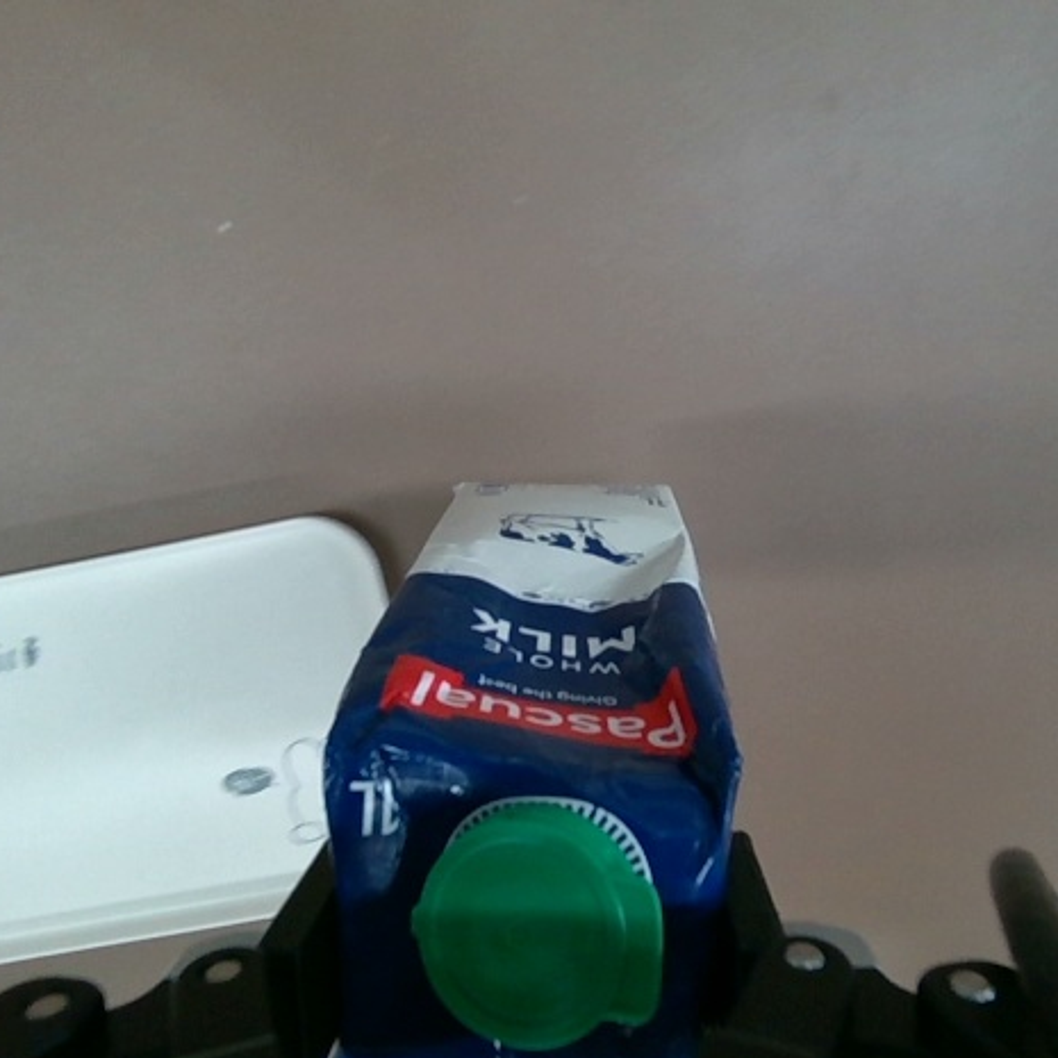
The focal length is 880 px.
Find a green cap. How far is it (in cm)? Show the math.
Position in the image: (535, 920)
Edge pixels: (505, 807), (571, 1040)
Span in pixels = sqrt((571 - 505)^2 + (1040 - 807)^2) = 242 px
Actual span: about 3.4 cm
Depth = focal length * actual span / span in pixels = 880 * 3.4 / 242 = 12.4 cm
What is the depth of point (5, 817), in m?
0.484
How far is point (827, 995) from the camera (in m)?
0.105
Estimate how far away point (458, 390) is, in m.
0.426
